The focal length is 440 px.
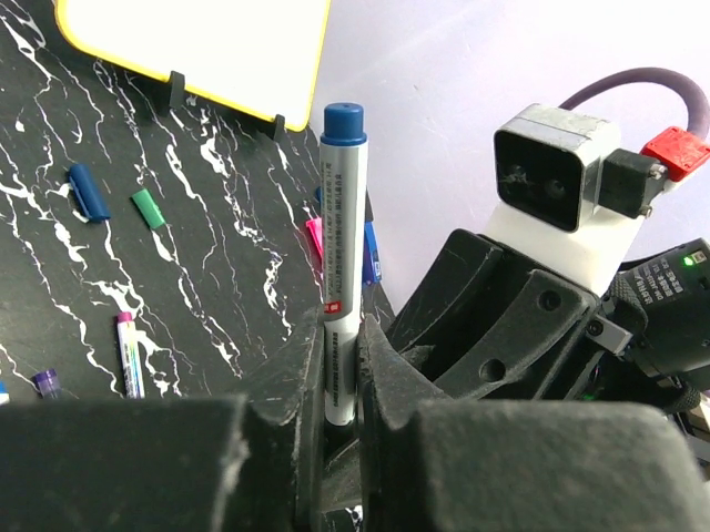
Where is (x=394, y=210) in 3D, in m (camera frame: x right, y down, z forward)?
(0.073, -0.090, 0.670)

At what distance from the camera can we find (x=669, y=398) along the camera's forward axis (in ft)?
0.759

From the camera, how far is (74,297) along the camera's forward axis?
27.9cm

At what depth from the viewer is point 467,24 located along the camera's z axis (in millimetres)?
566

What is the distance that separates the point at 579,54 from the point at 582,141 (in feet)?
1.556

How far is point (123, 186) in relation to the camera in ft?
1.106

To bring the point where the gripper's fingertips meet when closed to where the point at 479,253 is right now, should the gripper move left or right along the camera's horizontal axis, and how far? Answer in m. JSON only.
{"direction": "right", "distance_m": 0.057}

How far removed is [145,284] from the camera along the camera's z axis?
0.327m

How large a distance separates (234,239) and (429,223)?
330mm

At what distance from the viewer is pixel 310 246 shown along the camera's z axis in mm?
534

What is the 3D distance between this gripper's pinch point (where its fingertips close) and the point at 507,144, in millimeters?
98

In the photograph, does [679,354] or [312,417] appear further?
[679,354]

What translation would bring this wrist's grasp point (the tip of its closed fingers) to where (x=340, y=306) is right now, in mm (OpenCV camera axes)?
(0, -8, -25)

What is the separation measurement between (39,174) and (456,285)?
0.280 metres

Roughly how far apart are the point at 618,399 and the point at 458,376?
0.495 ft

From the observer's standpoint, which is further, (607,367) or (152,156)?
(152,156)

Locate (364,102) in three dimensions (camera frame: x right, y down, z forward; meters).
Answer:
(0.026, -0.247, 0.644)

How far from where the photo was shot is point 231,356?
373 mm

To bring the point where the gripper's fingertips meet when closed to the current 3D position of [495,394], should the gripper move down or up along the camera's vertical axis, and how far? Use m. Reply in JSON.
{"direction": "down", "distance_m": 0.030}

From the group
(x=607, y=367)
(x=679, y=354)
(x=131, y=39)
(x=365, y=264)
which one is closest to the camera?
(x=679, y=354)

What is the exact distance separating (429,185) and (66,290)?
491 mm

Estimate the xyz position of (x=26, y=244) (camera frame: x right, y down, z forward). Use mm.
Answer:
(-198, -15, 265)

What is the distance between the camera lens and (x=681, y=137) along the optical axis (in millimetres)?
162

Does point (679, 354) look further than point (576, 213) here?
Yes

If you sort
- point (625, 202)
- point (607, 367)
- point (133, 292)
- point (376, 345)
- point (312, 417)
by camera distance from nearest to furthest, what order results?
point (312, 417)
point (376, 345)
point (625, 202)
point (607, 367)
point (133, 292)

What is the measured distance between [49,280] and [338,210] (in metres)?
0.247

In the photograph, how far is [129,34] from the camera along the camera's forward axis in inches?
13.32
